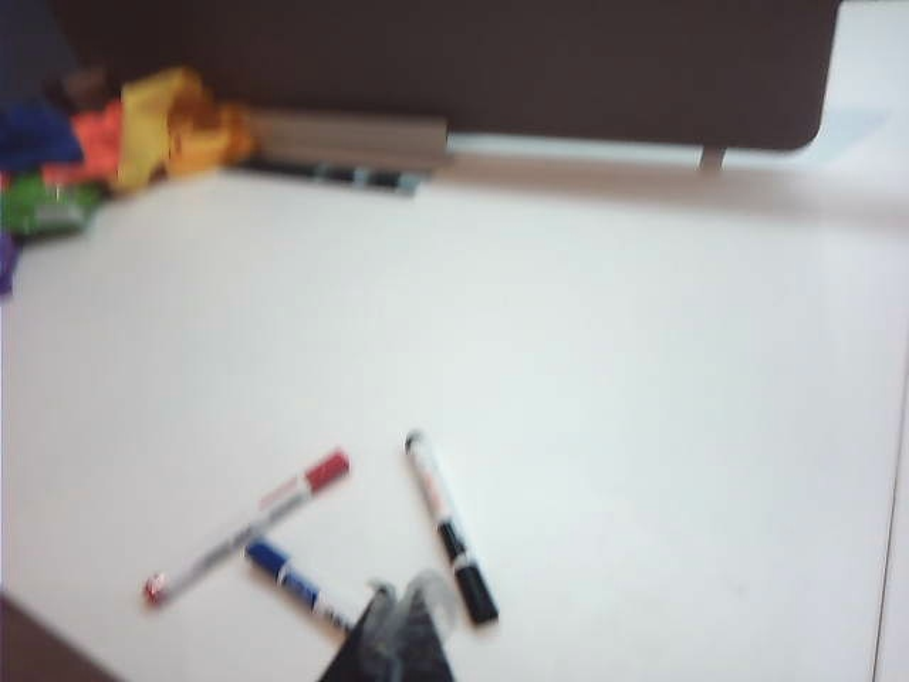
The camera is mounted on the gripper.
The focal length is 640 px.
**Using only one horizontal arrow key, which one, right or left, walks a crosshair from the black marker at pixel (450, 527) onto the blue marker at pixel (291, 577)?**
left

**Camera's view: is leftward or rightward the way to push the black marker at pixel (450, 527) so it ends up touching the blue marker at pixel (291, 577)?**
leftward

